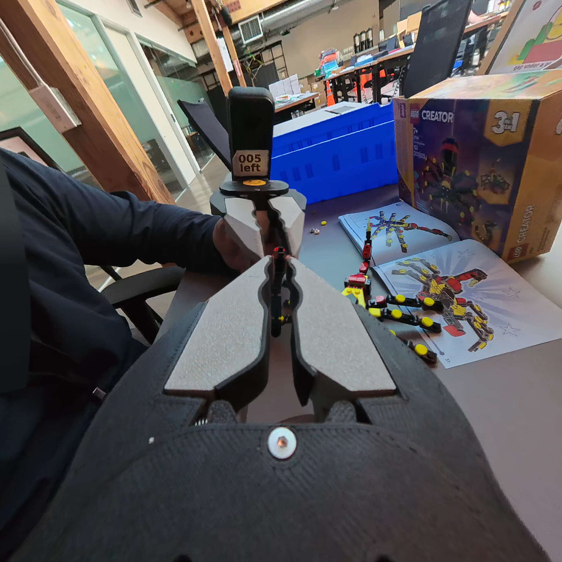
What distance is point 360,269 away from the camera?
0.854 feet

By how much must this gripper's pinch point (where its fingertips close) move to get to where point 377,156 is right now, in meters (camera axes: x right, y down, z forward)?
(0.161, -0.194, 0.239)

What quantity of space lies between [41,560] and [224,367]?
0.04 metres

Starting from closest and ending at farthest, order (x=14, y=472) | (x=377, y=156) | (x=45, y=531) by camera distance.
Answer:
(x=45, y=531)
(x=14, y=472)
(x=377, y=156)

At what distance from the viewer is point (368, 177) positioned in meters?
0.42

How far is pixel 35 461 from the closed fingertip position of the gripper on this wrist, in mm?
316

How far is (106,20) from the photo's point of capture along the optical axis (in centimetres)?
312.0

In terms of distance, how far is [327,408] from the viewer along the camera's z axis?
72 millimetres

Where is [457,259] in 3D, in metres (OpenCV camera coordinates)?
(0.177, -0.022, 0.236)

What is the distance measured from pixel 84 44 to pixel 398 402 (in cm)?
478.8

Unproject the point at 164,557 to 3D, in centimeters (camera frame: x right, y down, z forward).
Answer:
(-1.8, 4.3, 3.6)

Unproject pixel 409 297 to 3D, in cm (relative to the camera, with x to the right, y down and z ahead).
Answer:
(12.5, 1.6, 22.9)

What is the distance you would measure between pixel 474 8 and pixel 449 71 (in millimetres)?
4577

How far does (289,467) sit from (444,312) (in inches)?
8.51

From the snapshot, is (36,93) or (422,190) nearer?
(422,190)

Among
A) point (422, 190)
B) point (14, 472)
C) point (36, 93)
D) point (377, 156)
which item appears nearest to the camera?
point (14, 472)

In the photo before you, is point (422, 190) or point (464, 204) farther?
point (422, 190)

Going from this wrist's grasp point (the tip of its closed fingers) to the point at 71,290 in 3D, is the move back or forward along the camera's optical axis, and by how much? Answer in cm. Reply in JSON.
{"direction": "forward", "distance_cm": 16.0}

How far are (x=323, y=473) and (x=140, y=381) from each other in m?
0.05

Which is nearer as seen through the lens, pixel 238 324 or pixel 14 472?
pixel 238 324

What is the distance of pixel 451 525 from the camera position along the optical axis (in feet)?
0.13

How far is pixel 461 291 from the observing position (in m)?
0.22

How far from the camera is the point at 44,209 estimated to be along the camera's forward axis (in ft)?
0.99

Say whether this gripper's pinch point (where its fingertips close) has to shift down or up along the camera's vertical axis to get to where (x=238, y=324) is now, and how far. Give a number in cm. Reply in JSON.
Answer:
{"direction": "down", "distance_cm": 3.0}

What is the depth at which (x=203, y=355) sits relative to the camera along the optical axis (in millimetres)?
73

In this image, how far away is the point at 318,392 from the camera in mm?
70

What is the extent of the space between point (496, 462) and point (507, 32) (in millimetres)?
417
